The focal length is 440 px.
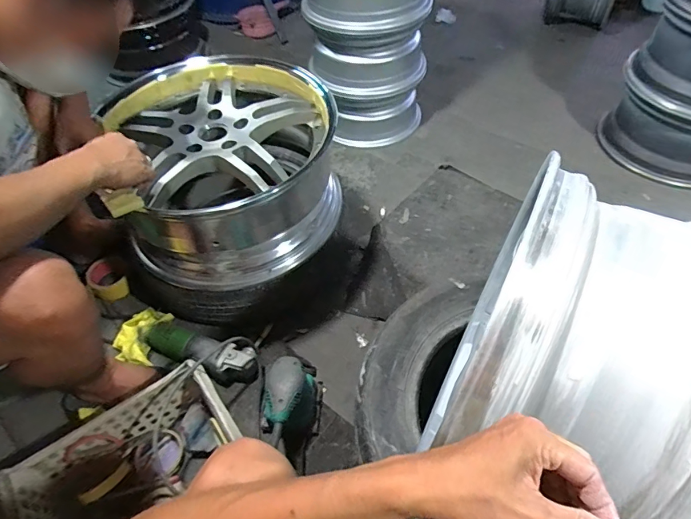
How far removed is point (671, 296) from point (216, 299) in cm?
75.7

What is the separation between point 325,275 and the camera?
103.1 centimetres

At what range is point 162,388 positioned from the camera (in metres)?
0.776

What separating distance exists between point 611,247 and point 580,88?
1357mm

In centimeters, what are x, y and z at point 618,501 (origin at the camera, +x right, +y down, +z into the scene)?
(23.7, 21.0, 37.8)

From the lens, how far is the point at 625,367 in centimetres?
37.5

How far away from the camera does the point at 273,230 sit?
84.7 centimetres

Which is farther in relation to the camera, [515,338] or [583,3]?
[583,3]

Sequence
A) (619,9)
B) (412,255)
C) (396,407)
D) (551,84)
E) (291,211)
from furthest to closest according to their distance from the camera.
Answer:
(619,9) > (551,84) > (412,255) > (291,211) > (396,407)

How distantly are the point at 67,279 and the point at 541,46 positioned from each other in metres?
1.841

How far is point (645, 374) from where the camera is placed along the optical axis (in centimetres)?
36.9

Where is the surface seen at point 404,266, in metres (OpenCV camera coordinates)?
(0.142, 0.016, 1.054)

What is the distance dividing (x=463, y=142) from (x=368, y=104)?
1.079ft

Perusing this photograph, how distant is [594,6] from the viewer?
5.193 ft

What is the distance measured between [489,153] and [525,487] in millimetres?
1199

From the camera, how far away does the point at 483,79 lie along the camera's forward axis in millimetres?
1636

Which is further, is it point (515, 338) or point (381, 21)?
point (381, 21)

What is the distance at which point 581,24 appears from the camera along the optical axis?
5.616 feet

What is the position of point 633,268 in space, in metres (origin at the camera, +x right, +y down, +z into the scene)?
(0.271, 0.009, 0.410)

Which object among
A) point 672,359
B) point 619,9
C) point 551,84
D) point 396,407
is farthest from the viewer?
point 619,9

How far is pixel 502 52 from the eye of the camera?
1738 mm

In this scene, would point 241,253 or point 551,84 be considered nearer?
point 241,253

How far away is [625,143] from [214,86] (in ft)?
3.916
